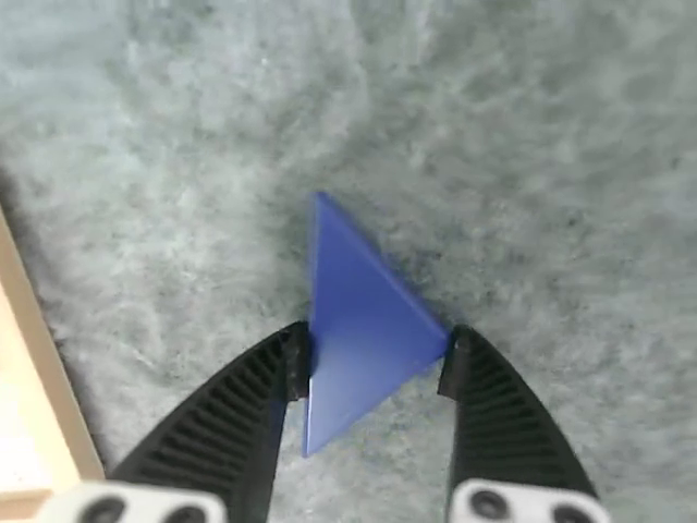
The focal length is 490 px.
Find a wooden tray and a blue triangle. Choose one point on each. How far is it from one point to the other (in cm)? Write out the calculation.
Wooden tray: pixel (47, 449), depth ≈ 13.3 cm
Blue triangle: pixel (376, 337), depth ≈ 11.5 cm
Difference across the image ≈ 9.3 cm
Depth difference = 13.3 - 11.5 = 1.8 cm
Distance = sqrt(difference across the image^2 + depth difference^2) = sqrt(9.3^2 + 1.8^2) = 9.5 cm
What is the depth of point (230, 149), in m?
0.114
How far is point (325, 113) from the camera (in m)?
0.109
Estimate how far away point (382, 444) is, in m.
0.133
